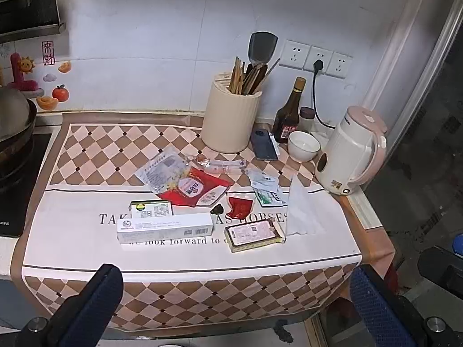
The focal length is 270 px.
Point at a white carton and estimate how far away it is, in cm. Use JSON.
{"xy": [191, 225], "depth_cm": 59.7}
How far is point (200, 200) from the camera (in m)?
0.70
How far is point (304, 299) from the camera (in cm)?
74.7
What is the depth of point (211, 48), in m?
0.76
